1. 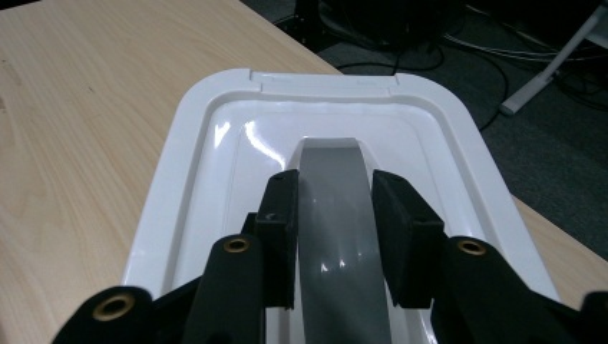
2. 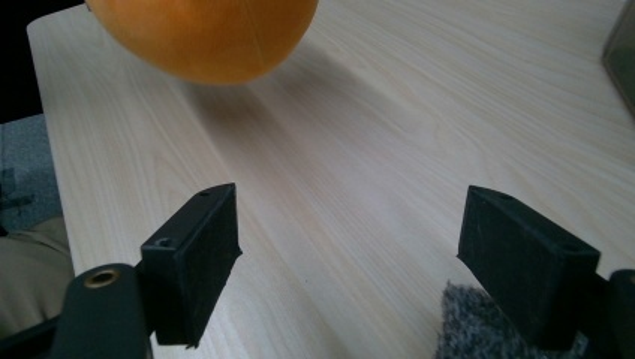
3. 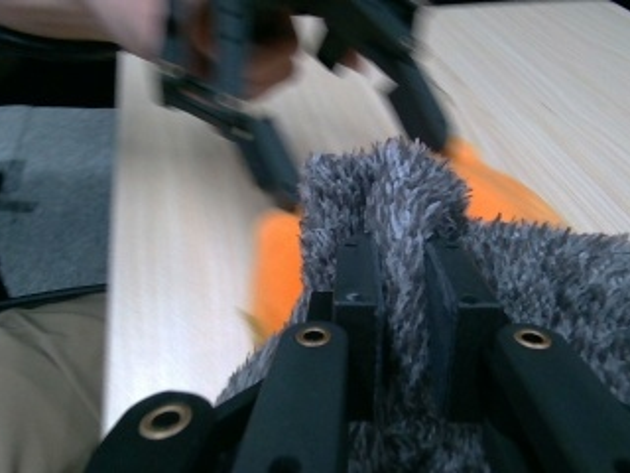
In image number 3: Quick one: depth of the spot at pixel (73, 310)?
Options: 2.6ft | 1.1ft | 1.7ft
1.1ft
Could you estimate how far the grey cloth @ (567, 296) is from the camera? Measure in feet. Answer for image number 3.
0.3ft
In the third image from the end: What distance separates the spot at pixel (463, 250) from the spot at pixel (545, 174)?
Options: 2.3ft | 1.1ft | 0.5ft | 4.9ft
4.9ft
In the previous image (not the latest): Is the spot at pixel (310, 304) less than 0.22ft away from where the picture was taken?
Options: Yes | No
No
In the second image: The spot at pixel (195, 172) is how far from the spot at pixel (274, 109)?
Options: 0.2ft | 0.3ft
0.3ft
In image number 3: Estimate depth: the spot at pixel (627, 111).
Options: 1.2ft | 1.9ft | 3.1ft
1.2ft
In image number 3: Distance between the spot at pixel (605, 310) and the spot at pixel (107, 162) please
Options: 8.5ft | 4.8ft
4.8ft
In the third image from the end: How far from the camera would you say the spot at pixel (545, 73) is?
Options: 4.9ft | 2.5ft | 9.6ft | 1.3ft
4.9ft
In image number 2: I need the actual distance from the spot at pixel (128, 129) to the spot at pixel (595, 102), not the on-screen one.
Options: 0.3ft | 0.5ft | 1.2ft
1.2ft
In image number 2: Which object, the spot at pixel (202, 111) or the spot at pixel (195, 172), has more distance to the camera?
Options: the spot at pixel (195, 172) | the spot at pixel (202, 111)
the spot at pixel (202, 111)
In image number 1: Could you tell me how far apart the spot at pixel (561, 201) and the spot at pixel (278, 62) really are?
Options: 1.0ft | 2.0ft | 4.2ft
4.2ft
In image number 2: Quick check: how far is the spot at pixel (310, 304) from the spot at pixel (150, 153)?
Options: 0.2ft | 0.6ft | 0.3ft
0.6ft
